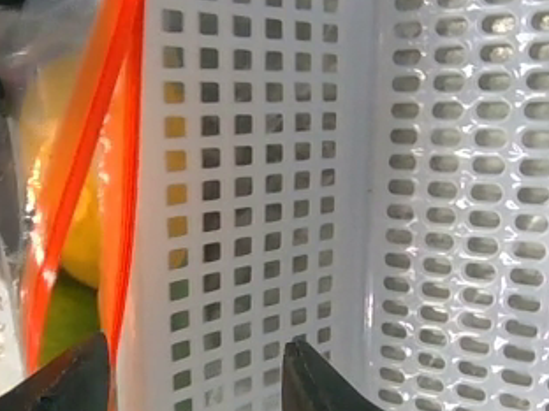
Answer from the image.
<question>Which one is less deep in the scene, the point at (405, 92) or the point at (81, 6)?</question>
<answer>the point at (81, 6)</answer>
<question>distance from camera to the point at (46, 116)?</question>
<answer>199 millimetres</answer>
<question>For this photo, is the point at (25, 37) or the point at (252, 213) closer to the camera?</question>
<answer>the point at (25, 37)</answer>
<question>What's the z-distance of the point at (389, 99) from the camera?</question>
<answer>268 millimetres</answer>
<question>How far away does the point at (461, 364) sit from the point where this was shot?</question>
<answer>264 millimetres</answer>
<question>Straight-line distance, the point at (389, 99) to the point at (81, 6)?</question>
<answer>121 millimetres</answer>
